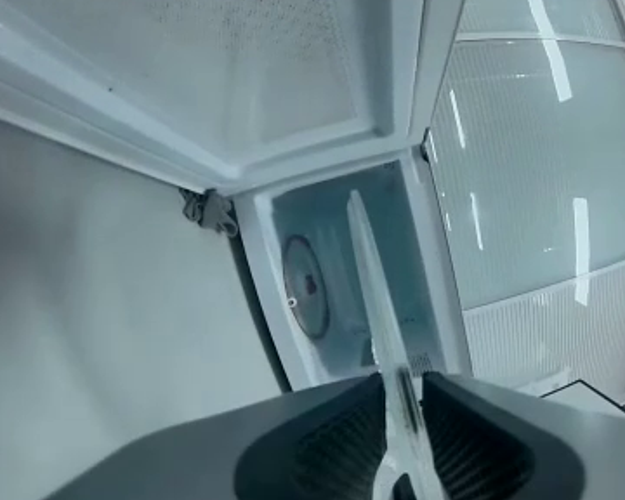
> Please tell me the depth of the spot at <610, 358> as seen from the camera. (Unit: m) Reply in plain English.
The estimated depth of the spot at <610, 358> from the camera is 0.768 m.
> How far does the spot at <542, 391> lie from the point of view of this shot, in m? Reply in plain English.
As far as I can tell, the spot at <542, 391> is 0.904 m from the camera.
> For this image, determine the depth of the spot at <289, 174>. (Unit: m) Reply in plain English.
Seen from the camera, the spot at <289, 174> lies at a depth of 0.277 m.
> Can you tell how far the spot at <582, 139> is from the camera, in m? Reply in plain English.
The estimated depth of the spot at <582, 139> from the camera is 0.673 m.
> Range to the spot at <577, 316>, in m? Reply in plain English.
The distance between the lens and the spot at <577, 316> is 0.803 m.
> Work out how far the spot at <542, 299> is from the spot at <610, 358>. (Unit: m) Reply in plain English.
The vector from the spot at <542, 299> to the spot at <610, 358> has a length of 0.720 m.
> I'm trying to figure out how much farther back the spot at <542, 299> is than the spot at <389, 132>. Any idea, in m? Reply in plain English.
Behind the spot at <389, 132>, at a greater camera distance, sits the spot at <542, 299>, by 0.627 m.
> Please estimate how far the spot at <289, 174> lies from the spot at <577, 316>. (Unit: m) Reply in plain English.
Measured point to point, the spot at <289, 174> and the spot at <577, 316> are 1.415 m apart.
